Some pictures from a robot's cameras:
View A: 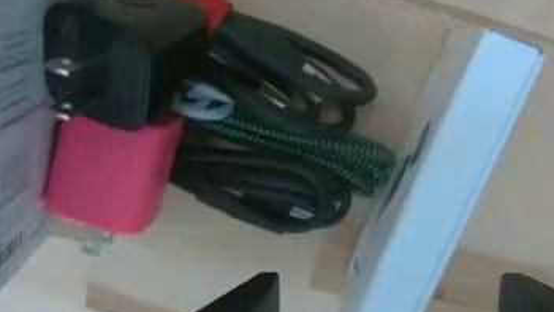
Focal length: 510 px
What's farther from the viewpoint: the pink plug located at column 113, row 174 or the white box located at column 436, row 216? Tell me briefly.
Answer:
The pink plug, I'd say.
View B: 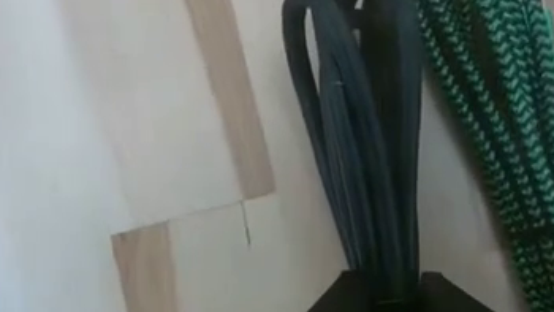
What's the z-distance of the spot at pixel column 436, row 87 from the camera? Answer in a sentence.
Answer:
The depth is 11.4 cm.
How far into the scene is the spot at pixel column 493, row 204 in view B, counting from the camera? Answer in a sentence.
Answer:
I'd say 10.9 cm.
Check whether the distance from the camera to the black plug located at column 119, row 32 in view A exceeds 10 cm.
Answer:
Yep.
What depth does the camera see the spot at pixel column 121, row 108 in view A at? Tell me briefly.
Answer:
Estimated at 15.5 cm.
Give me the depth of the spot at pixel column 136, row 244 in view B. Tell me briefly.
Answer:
12.9 cm or so.
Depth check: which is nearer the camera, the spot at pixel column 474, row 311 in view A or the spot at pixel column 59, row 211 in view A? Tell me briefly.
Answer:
the spot at pixel column 59, row 211 in view A
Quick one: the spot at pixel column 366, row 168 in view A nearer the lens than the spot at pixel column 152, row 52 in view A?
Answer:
Nope.
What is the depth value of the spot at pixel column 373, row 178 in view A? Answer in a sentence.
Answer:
It's about 20.1 cm away.
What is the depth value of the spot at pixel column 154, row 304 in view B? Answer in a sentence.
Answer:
The spot at pixel column 154, row 304 in view B sits about 12.7 cm away.
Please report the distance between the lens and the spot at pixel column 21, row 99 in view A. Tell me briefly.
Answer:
14.9 cm.
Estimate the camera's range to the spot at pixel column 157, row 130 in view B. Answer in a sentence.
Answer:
The depth is 13.1 cm.
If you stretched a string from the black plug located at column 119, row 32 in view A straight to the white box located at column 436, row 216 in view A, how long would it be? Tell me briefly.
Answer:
Looks like 9.7 cm.
